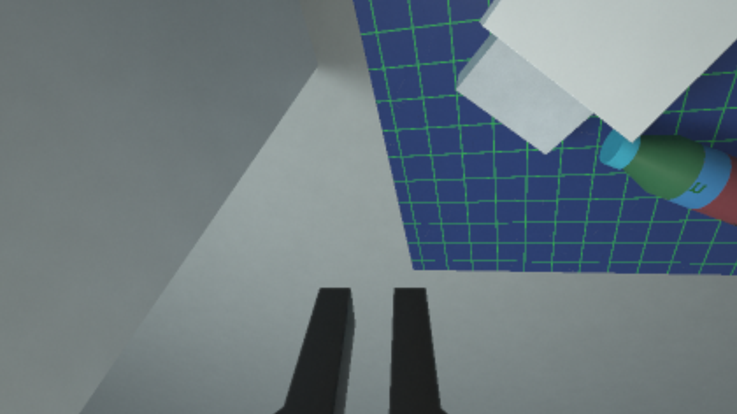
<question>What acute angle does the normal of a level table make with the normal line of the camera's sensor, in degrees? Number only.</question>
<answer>43</answer>
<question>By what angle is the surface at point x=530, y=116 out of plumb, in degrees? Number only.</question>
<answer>90</answer>
